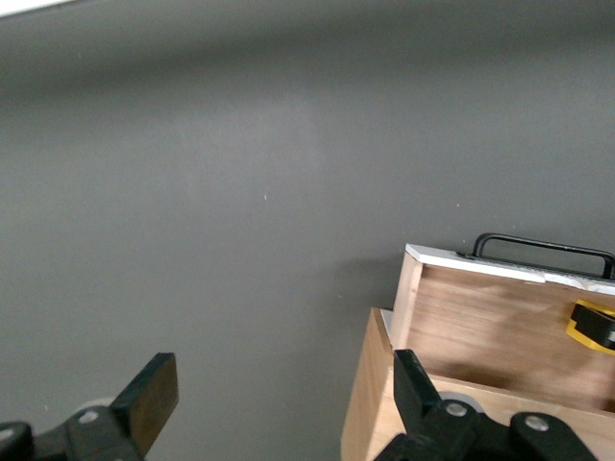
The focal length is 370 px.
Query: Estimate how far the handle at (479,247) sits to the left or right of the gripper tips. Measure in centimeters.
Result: Estimate: 20.9 centimeters to the right.
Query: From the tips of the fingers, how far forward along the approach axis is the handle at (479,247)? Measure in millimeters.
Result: The handle at (479,247) is 278 millimeters ahead.
